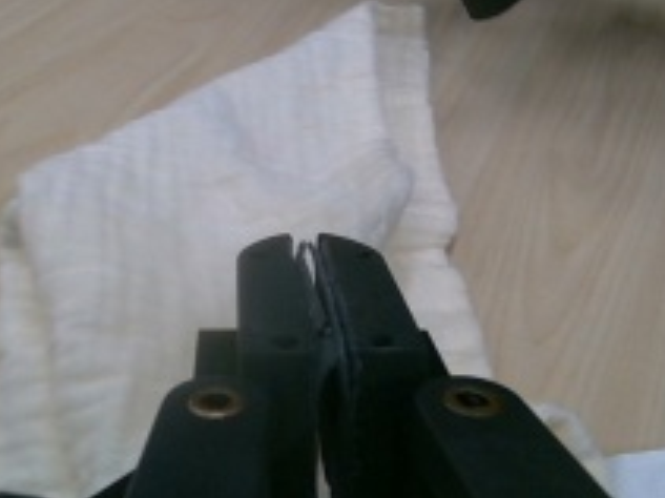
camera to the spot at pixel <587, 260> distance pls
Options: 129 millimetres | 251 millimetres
251 millimetres

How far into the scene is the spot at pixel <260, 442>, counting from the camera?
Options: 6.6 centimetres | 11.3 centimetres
6.6 centimetres

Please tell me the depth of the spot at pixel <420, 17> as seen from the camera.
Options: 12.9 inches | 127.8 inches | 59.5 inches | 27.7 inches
12.9 inches

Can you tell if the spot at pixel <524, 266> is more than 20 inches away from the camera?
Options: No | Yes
No

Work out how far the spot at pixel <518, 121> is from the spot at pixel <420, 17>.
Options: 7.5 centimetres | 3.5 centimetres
7.5 centimetres

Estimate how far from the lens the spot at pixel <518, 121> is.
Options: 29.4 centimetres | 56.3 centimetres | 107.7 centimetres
29.4 centimetres

